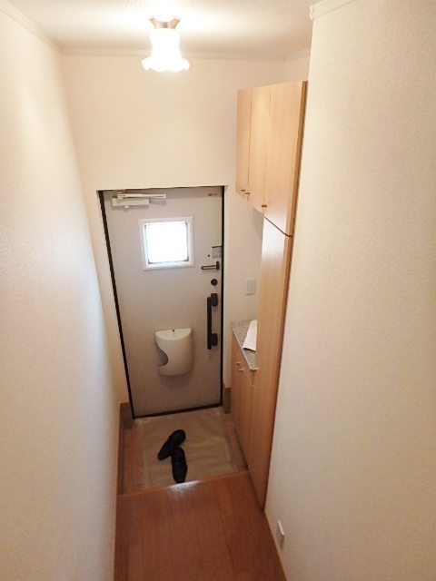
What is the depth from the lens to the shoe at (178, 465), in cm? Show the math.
Edge pixels: (177, 447), (181, 483)
True size across the line of sight ≈ 26.0 cm
Size in the image = √((181 - 177)² + (483 - 447)²) = 36 px
Focal length ≈ 350 px
Distance = focal length · true size / size in the image = 350 · 26.0 / 36 = 252.8 cm
